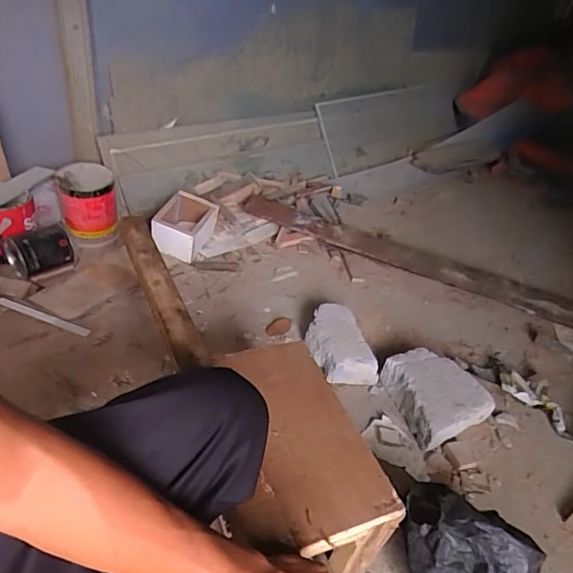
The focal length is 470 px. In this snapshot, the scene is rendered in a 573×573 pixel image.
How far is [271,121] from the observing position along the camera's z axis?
1.72 m

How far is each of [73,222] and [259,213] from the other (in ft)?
1.83

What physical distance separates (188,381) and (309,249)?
0.99 metres

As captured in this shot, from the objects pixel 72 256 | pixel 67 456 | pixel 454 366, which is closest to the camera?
pixel 67 456

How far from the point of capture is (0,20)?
1091mm

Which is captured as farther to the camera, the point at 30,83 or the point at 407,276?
the point at 407,276

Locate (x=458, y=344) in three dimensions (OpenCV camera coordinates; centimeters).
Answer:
(43.7, 14.8, 120.0)

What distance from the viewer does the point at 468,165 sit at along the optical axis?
221.7 cm

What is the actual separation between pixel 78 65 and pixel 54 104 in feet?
0.41

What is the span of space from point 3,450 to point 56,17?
1238 millimetres

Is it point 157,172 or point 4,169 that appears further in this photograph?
point 157,172

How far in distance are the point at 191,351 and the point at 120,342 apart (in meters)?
0.38

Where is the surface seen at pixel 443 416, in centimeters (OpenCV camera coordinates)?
(30.6, 25.3, 91.7)

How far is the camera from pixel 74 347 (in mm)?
1019

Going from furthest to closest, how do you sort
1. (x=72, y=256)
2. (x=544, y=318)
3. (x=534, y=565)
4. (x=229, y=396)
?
(x=544, y=318), (x=72, y=256), (x=534, y=565), (x=229, y=396)

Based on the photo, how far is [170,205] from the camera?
135.3 centimetres

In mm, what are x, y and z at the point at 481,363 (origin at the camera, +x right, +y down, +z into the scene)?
(477, 189, 1159)

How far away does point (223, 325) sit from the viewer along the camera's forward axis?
1.13m

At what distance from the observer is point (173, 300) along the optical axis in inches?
31.34

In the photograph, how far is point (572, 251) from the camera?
5.411 feet

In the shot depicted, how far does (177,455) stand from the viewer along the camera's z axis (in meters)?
0.44

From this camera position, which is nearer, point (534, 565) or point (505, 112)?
point (534, 565)

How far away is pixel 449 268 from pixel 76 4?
1.24 m
